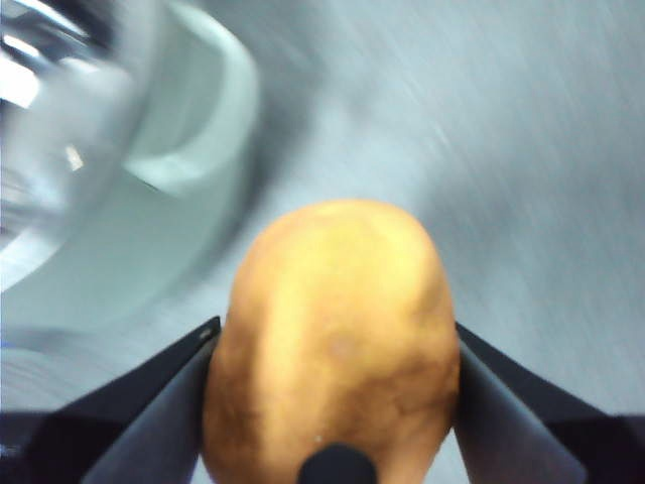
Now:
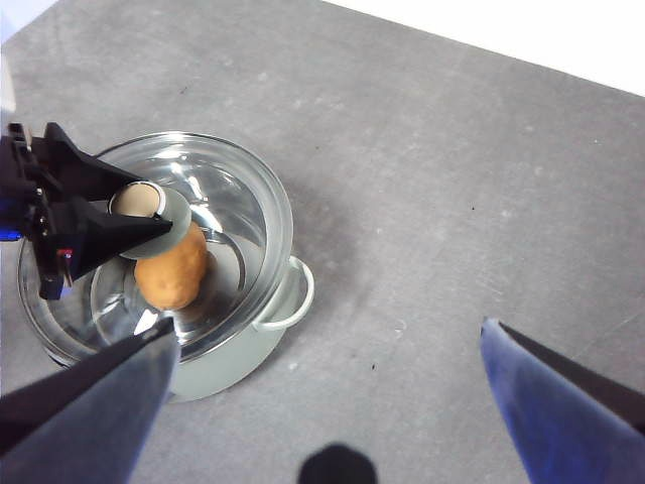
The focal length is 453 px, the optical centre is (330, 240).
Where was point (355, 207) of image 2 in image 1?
out of view
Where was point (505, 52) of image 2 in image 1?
out of view
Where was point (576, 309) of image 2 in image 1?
out of view
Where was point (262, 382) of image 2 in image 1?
[230, 275]
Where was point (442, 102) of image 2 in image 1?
out of view
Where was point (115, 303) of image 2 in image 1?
out of view
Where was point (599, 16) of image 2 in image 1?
out of view
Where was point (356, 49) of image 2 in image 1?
out of view
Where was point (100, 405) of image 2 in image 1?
on the gripper
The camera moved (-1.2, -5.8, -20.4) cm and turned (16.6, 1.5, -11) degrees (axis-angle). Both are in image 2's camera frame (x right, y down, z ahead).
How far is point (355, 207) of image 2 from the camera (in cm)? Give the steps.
In image 1: out of view, so can't triangulate
Depth ≈ 58.2 cm
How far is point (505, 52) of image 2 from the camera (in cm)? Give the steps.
In image 1: out of view, so can't triangulate
Depth ≈ 69.9 cm
